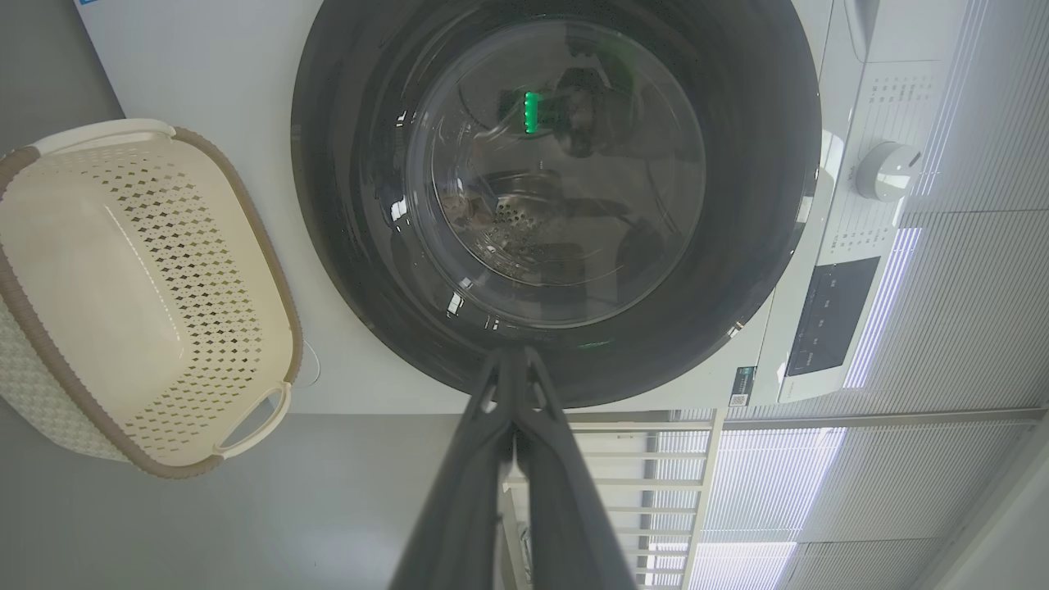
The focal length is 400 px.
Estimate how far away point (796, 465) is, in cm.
147.8
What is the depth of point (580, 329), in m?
0.428
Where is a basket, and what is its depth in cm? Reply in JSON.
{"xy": [151, 334], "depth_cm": 42.6}
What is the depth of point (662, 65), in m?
0.333
